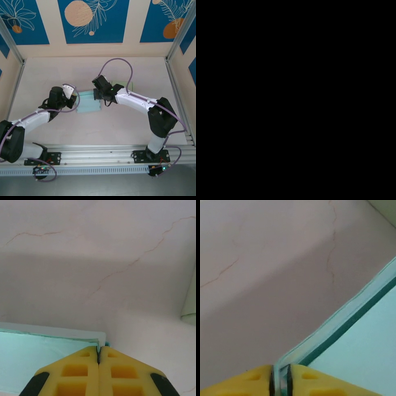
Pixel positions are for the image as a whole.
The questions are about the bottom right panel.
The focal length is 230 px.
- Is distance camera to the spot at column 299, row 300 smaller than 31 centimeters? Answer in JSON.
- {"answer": true}
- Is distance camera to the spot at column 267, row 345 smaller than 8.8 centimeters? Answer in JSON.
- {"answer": false}
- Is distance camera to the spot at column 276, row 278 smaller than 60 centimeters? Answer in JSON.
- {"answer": true}
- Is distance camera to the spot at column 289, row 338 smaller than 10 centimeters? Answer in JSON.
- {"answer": false}
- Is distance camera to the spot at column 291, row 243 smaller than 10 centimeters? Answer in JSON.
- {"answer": false}
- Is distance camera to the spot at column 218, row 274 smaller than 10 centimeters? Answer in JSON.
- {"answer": false}
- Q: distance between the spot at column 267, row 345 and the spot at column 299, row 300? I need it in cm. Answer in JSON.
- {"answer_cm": 5.6}
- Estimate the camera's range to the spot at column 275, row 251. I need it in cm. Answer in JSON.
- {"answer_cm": 26.2}
